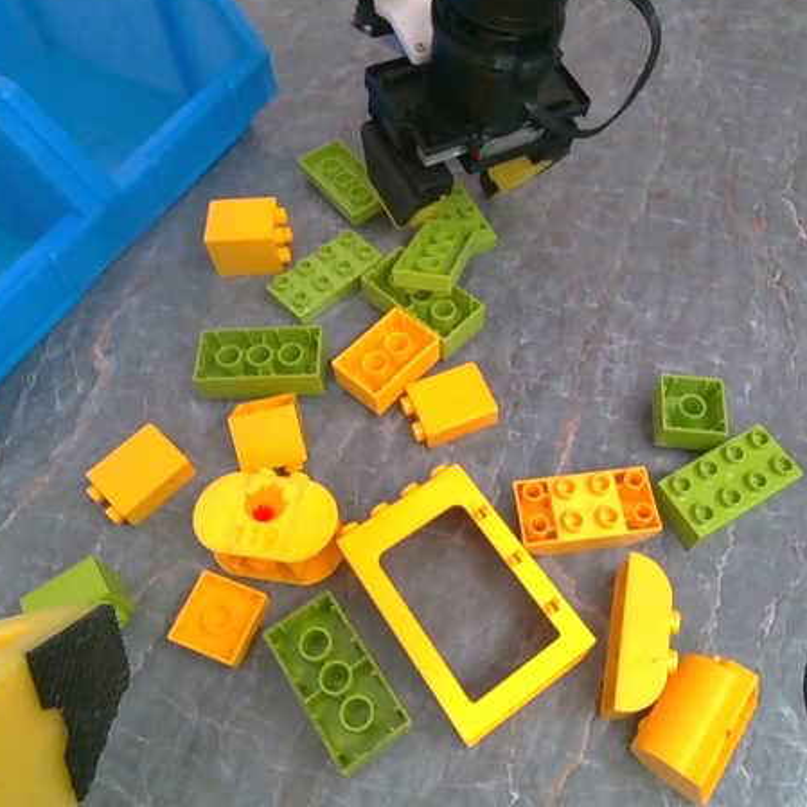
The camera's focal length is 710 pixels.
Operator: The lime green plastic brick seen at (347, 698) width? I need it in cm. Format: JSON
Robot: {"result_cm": 3.2}
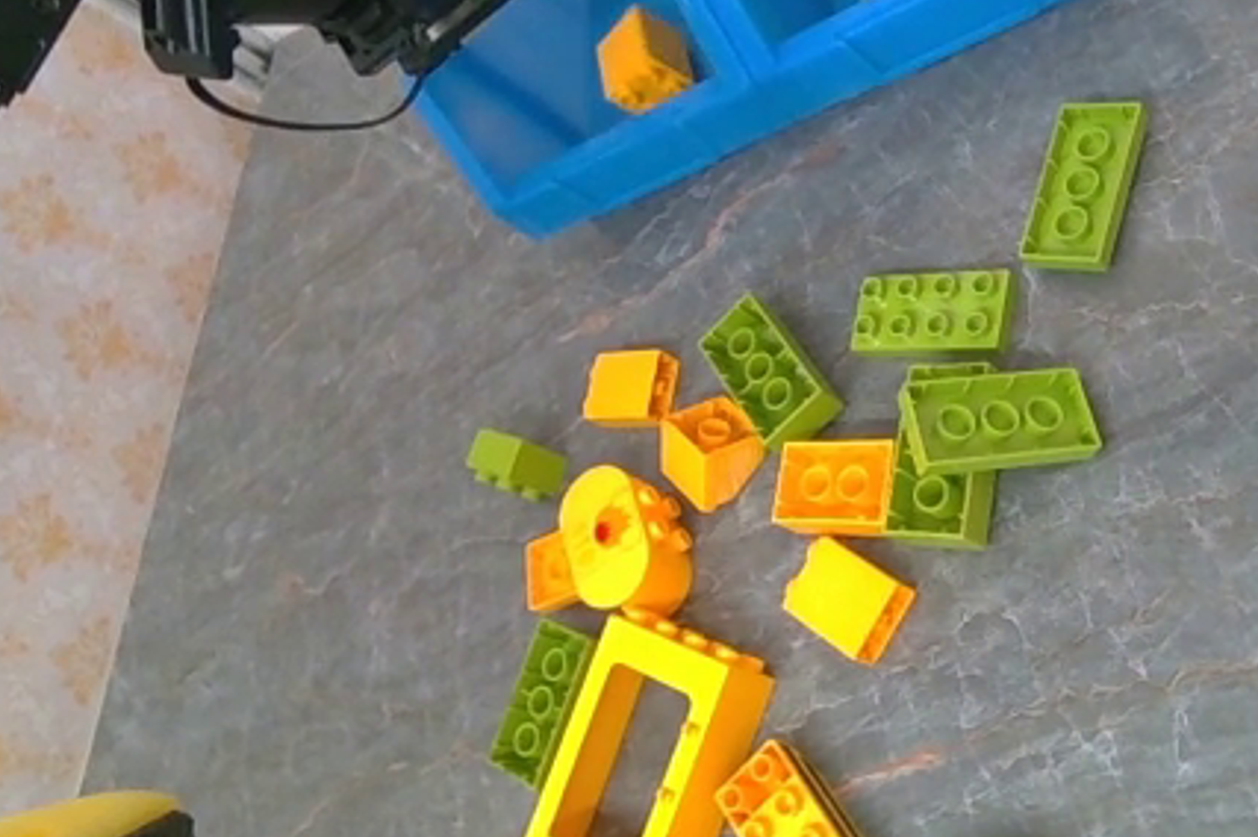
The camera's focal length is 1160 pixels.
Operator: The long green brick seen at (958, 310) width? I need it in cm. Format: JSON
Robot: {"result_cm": 3.1}
